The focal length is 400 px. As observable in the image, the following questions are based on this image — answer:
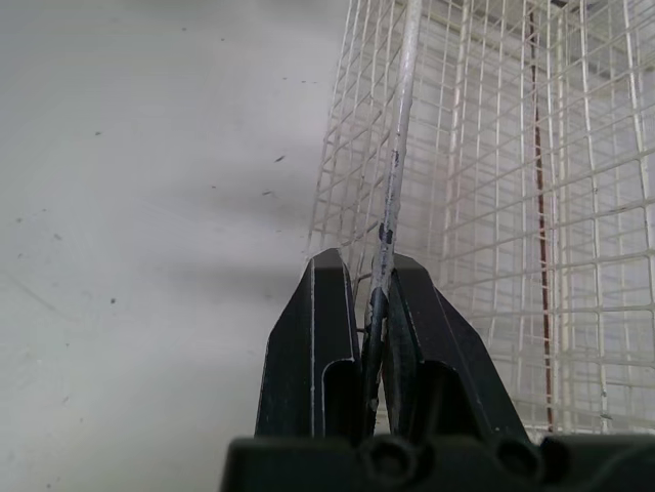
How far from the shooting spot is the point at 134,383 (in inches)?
5.51

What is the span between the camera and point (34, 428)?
0.129 m

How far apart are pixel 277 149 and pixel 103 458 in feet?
0.438

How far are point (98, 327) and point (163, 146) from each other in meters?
0.074

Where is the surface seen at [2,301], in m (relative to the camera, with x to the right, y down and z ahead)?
(-0.111, 0.019, 0.133)

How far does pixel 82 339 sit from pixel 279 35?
0.509 ft

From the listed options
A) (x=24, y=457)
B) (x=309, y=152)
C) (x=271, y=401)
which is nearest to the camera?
(x=271, y=401)

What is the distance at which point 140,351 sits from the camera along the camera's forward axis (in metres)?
0.143

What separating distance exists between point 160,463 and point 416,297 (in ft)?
0.389

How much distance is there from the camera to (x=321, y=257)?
8.6cm

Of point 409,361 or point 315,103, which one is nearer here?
point 409,361

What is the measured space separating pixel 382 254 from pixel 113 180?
12.2 centimetres

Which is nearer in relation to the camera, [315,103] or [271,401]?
[271,401]

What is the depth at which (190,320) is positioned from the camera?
150mm

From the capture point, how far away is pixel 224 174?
6.54 inches

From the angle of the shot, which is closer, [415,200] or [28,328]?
[28,328]

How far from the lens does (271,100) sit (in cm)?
17.9

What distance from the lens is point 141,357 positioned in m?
0.142

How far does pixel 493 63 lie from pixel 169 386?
234 millimetres

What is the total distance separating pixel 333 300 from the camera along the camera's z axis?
73 millimetres

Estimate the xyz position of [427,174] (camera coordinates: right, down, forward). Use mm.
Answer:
(49, -36, 198)

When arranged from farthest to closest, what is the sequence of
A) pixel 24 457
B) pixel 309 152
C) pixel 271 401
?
1. pixel 309 152
2. pixel 24 457
3. pixel 271 401

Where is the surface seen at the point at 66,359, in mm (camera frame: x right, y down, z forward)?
(-90, 39, 135)
